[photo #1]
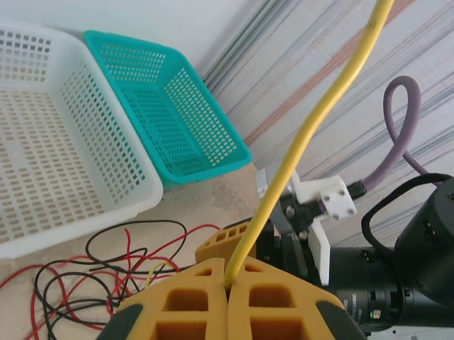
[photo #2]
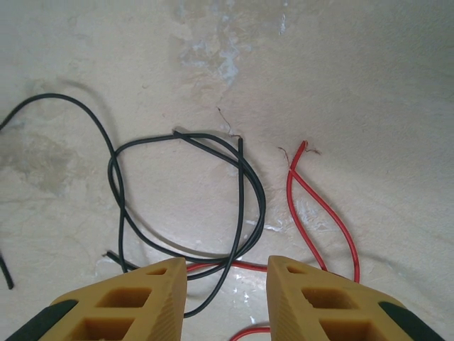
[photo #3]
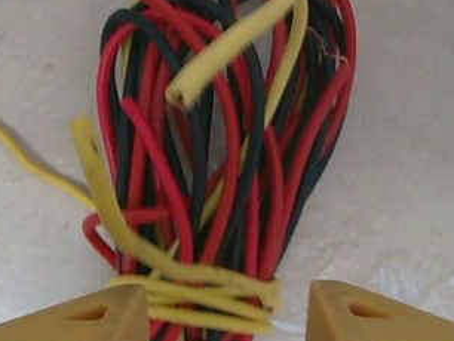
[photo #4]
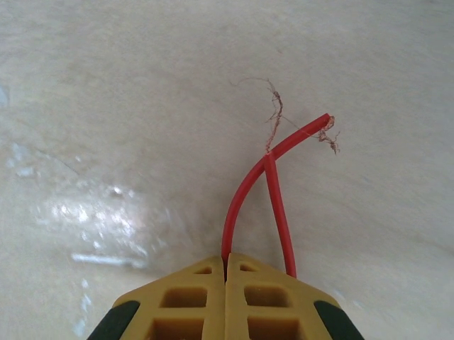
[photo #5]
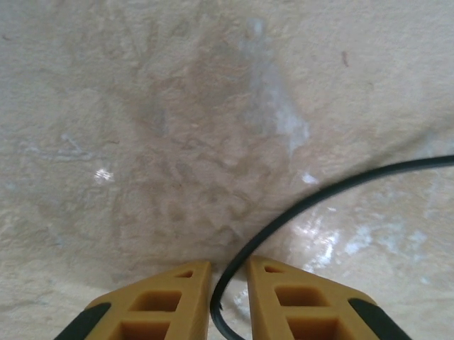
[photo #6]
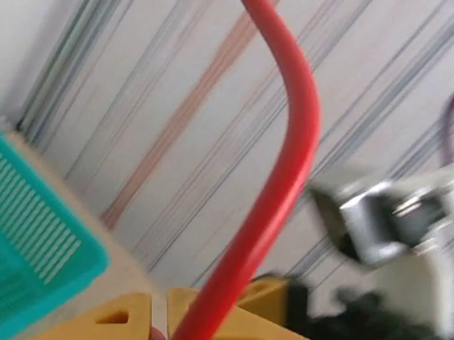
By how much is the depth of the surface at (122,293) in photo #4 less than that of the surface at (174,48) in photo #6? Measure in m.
0.698
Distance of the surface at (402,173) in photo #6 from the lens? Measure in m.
0.717
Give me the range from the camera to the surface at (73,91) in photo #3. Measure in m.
0.164
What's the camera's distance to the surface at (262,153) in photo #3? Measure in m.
0.139
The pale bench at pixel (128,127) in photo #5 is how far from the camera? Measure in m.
0.074
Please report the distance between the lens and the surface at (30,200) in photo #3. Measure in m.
0.166
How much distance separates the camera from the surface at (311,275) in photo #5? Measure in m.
0.075
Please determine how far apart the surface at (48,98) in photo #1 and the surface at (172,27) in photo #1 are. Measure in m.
0.391
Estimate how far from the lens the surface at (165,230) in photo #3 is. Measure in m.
0.140
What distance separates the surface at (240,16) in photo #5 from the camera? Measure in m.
0.066
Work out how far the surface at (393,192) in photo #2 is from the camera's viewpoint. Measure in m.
0.171
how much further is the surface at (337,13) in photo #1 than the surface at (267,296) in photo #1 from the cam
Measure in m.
0.621
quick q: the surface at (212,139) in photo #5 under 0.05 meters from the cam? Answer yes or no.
no
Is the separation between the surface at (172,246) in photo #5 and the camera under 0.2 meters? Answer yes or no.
yes
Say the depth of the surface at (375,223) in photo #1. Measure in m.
0.718
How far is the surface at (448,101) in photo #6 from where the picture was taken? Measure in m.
0.679
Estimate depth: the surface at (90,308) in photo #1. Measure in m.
0.359
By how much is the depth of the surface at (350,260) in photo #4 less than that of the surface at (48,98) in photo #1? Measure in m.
0.393
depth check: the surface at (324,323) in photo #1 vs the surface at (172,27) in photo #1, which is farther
surface at (172,27) in photo #1
